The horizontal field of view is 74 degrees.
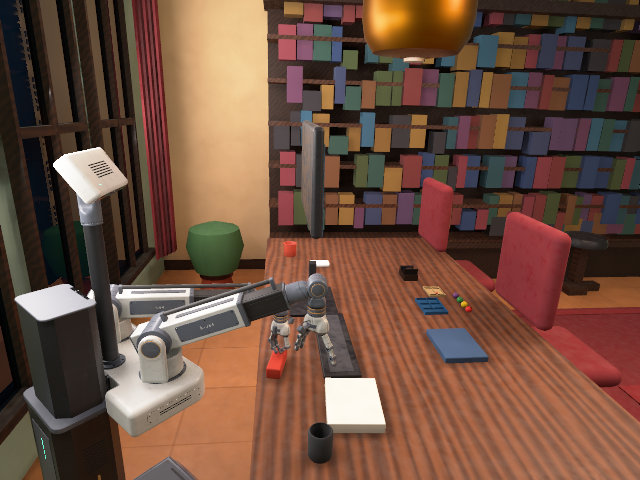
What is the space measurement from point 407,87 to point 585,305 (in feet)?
9.152

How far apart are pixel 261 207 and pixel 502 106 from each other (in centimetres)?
269.7

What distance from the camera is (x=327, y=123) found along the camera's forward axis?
4115 mm

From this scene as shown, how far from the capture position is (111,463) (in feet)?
4.510

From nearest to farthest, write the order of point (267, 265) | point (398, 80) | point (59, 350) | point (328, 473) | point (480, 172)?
point (59, 350)
point (328, 473)
point (267, 265)
point (398, 80)
point (480, 172)

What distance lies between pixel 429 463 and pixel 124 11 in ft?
12.066

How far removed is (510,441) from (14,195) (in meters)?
2.348

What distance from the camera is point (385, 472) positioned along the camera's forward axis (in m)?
1.312

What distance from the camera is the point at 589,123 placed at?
14.261 feet

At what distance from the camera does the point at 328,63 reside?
4.242m

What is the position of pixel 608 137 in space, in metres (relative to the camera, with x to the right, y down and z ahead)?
(2.993, -1.064, 4.419)

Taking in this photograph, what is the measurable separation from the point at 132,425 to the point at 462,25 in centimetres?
262.6

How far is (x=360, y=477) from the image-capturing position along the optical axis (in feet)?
4.240

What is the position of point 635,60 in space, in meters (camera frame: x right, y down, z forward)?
(3.114, -1.772, 4.204)

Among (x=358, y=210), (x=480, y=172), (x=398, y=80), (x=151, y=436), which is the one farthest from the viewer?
(x=480, y=172)

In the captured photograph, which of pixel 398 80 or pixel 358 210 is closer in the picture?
pixel 398 80

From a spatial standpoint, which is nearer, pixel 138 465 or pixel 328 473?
pixel 328 473

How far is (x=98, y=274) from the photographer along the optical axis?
1.327 metres

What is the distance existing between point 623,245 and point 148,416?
5.307 metres

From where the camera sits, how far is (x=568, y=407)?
1.623 metres

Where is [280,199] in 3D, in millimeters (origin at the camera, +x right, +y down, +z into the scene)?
(-397, -407, 4276)

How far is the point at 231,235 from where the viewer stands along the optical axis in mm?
3850

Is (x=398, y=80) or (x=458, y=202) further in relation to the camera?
(x=458, y=202)
